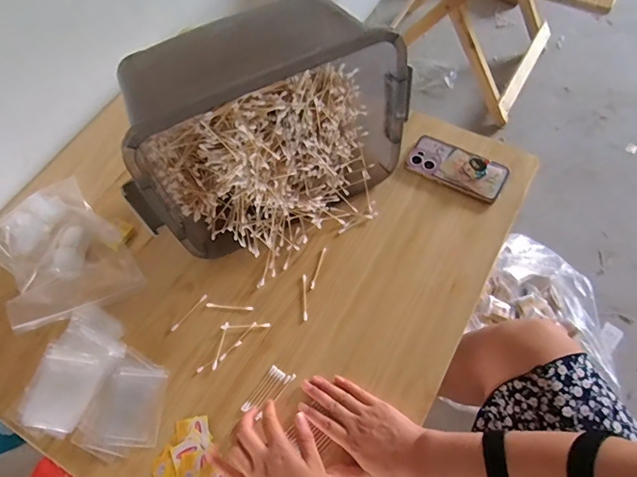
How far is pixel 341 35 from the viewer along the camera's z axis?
1.676ft

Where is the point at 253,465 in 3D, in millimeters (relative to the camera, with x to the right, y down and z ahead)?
(-72, 254, 417)

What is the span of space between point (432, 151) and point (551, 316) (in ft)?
1.963

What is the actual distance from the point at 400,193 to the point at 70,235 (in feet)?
1.747

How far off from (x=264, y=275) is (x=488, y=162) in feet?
1.355

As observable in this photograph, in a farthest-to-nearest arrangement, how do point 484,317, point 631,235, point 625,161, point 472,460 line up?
point 625,161
point 631,235
point 484,317
point 472,460

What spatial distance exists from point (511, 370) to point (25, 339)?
2.325ft

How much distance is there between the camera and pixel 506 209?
2.126 ft

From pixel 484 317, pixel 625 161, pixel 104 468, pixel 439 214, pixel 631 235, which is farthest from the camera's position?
pixel 625 161

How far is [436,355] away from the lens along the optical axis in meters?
0.529

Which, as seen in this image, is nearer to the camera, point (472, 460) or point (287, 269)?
point (472, 460)

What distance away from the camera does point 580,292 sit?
3.215 ft

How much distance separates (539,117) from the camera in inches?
57.31

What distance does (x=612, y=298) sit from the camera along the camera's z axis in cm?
113.5

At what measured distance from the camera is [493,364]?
1.736ft

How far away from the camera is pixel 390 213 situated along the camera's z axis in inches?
25.66

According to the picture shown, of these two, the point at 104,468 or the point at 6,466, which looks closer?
the point at 104,468

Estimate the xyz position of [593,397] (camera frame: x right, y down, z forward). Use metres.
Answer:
(0.322, 0.187, 0.441)

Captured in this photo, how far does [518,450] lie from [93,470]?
0.512 meters

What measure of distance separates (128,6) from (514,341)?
1.296 m

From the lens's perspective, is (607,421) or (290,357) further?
(290,357)

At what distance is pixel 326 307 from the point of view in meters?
0.578

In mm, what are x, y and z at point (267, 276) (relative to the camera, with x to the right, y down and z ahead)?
(-79, 61, 609)
